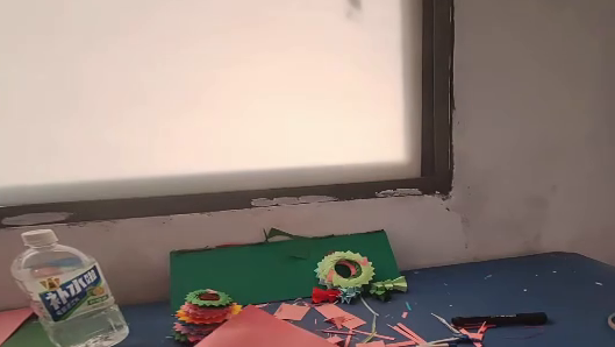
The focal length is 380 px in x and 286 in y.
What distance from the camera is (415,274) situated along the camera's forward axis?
70.7 cm

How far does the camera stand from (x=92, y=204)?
0.73m

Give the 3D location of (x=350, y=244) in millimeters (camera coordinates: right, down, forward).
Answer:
(79, 177, 700)

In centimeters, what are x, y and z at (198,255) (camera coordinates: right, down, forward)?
(-19.6, 19.8, 70.6)

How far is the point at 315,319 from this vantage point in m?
0.54

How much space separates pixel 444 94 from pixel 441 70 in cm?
5.1

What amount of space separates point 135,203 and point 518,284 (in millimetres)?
709

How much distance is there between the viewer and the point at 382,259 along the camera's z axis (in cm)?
66.6

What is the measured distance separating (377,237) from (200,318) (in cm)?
37.1

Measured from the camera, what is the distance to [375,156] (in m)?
0.73

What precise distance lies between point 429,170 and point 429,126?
0.366ft

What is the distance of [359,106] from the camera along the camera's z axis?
721 mm

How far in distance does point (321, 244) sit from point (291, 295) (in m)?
0.14

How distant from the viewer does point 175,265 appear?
0.69 metres

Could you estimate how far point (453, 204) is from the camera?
755mm

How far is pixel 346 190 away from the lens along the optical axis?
2.417 feet

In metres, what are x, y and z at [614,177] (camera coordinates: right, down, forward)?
(0.718, -0.002, 0.796)
